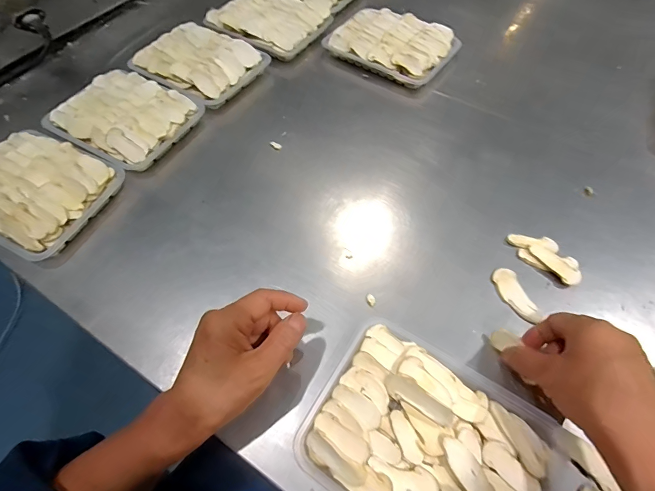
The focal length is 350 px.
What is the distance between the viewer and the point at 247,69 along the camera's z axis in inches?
19.79

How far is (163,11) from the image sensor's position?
68.5cm

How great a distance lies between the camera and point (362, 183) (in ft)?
1.771

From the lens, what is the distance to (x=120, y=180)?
41.6 cm

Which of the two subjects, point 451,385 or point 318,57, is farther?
point 318,57

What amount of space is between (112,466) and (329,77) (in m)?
0.508

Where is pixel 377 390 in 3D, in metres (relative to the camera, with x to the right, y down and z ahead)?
(0.040, 0.117, 0.283)

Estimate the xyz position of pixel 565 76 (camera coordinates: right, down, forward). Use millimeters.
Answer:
(357, -254, 524)

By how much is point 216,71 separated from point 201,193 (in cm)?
19.5

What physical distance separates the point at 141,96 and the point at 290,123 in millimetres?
196

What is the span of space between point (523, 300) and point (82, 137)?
0.550m

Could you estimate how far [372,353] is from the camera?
0.980ft

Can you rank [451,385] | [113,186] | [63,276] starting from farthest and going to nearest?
[113,186] > [63,276] > [451,385]

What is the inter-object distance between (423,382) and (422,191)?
355 mm

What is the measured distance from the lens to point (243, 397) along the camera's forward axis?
0.243 m

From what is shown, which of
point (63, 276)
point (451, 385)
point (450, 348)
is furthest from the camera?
point (450, 348)

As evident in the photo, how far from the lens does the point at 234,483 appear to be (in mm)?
365

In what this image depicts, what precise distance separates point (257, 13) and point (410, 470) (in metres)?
0.643

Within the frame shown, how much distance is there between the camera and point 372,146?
52.5 centimetres

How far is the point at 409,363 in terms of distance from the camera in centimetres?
28.7

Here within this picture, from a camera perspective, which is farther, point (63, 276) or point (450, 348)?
point (450, 348)

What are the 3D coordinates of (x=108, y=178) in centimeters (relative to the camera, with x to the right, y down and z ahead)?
(-25.4, -7.7, 40.5)
